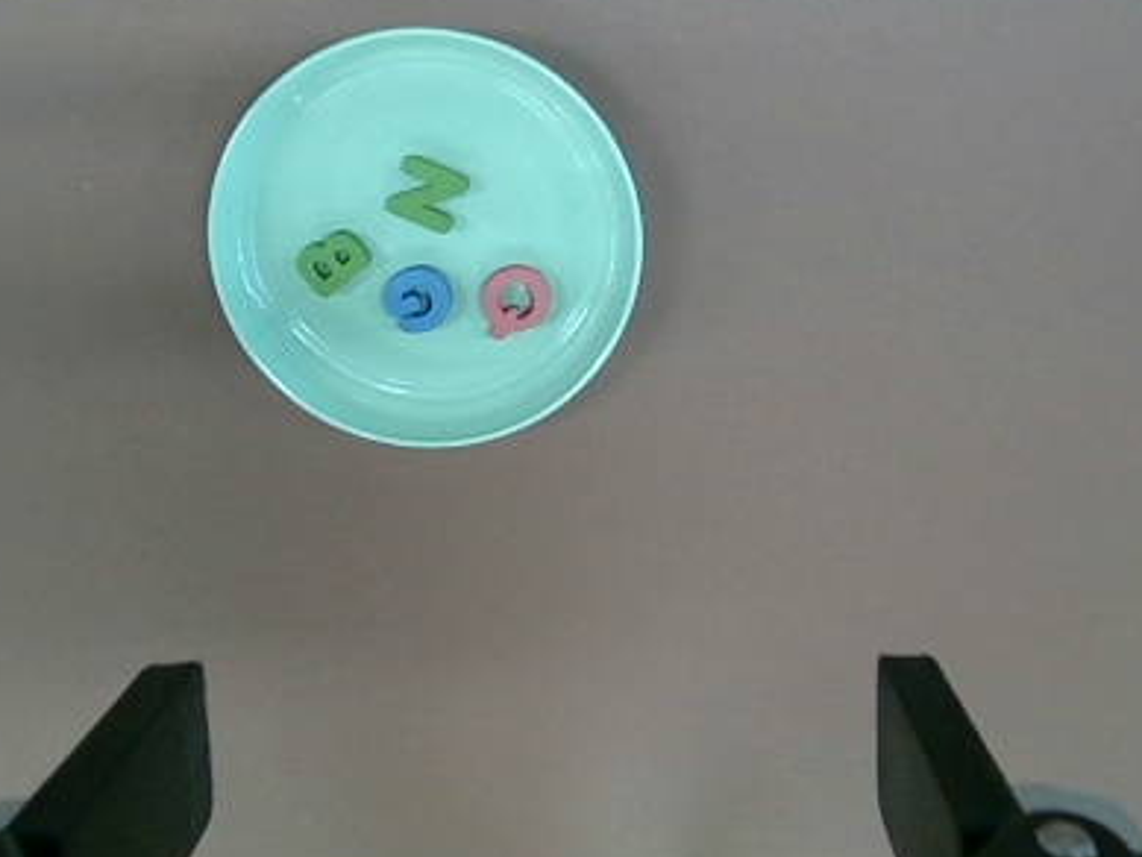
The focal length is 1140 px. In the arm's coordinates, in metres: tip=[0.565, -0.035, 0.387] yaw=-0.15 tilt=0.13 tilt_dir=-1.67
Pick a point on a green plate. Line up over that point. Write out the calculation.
Green plate: pixel (406, 151)
Going straight down, the gripper lands at: (579, 193)
Error right in the image ~ -0.080 m
Error up in the image ~ 0.021 m
Image right, in the arm's axes = (cos(yaw), sin(yaw)) = (cos(-0.15), sin(-0.15)) = (0.989, -0.149)
Image up, in the arm's axes = (-sin(yaw), cos(yaw)) = (0.149, 0.989)
Move = error right * image right + error up * image up = -0.080 * (0.989, -0.149) + 0.021 * (0.149, 0.989) = (-0.076, 0.033) m
Target = tip + move = (0.565, -0.035) + (-0.076, 0.033) = (0.489, -0.002) m
Distance to move = sqrt((-0.076)**2 + 0.033**2) = 0.083 m
Lined up before moving (within 0.02 m)? 0.083 >= 0.02, so no
